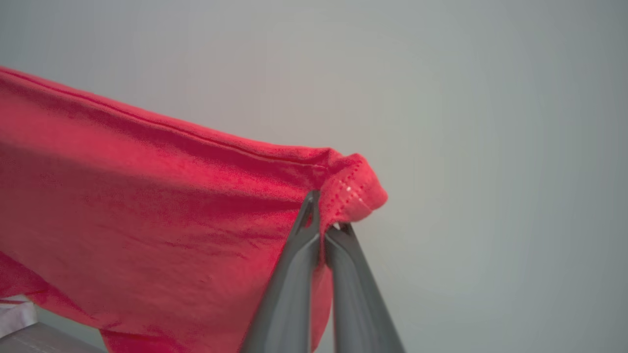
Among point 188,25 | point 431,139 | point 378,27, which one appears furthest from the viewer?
point 188,25

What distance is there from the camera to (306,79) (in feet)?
0.849

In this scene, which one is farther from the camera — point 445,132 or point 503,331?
point 503,331

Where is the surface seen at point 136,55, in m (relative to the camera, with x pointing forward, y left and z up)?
(0.294, 0.224, 0.152)

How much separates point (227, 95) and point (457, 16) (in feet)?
0.859

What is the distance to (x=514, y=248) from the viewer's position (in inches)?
9.89

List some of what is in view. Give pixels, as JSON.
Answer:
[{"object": "red garment", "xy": [147, 210]}]

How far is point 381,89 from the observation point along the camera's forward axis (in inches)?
9.14

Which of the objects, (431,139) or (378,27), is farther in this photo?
(378,27)

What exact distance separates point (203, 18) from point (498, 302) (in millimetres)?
506

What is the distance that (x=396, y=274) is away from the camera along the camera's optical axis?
0.331 meters

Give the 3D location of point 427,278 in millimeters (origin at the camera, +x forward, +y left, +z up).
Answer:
(318, -151, -137)

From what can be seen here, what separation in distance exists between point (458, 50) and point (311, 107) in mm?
158

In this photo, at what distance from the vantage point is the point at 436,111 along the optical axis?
8.81 inches

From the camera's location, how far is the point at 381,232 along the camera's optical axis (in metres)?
0.323

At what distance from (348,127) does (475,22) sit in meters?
0.167

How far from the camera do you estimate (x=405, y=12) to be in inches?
9.27

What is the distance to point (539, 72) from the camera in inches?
9.15
